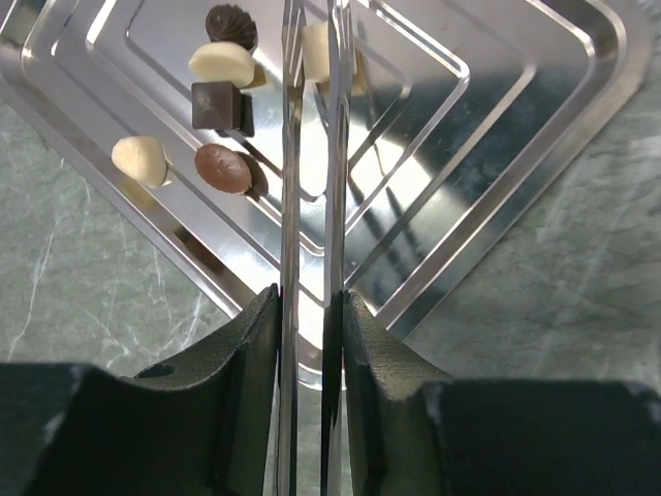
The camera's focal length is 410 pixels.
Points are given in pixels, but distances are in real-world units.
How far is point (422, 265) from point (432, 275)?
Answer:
0.9 cm
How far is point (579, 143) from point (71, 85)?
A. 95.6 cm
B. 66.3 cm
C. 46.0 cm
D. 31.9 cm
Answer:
D. 31.9 cm
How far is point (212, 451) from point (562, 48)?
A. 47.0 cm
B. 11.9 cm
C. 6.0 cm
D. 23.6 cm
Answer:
D. 23.6 cm
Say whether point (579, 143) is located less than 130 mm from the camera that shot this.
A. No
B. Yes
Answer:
A. No
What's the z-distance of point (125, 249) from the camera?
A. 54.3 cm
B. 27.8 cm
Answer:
B. 27.8 cm
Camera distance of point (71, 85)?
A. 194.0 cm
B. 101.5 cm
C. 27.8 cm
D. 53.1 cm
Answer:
C. 27.8 cm
